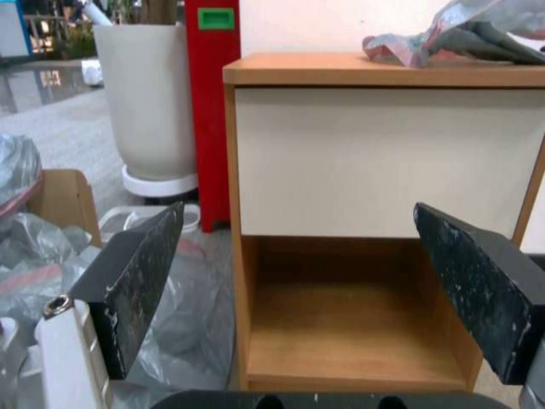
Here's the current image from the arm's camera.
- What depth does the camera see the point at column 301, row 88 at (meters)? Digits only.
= 0.301
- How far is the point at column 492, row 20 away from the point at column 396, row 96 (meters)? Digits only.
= 0.127
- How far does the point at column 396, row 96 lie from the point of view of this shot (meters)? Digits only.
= 0.300
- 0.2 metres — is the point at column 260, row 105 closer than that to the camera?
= No
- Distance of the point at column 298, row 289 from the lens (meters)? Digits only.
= 0.619
